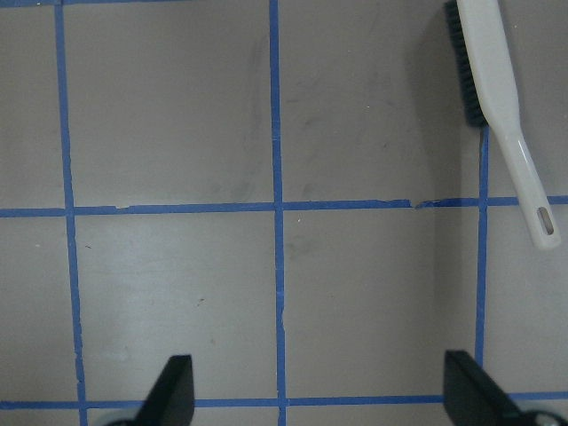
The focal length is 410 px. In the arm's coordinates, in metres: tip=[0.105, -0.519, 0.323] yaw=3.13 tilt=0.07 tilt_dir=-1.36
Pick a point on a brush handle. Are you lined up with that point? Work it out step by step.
Brush handle: at (533, 201)
Going straight down, the gripper lands at: (301, 254)
Gap right in the image: about 0.224 m
Gap up in the image: about 0.060 m
Image right, in the arm's axes = (cos(yaw), sin(yaw)) = (cos(3.13), sin(3.13)) = (-1.000, 0.012)
Image up, in the arm's axes = (-sin(yaw), cos(yaw)) = (-0.012, -1.000)
Move = gap right * image right + gap up * image up = 0.224 * (-1.000, 0.012) + 0.060 * (-0.012, -1.000) = (-0.225, -0.057) m
Target = tip + move = (0.105, -0.519) + (-0.225, -0.057) = (-0.120, -0.576) m
Length of the move = sqrt((-0.225)^2 + (-0.057)^2) = 0.232 m
Lined up (within 0.02 m)? 0.232 >= 0.02, so no
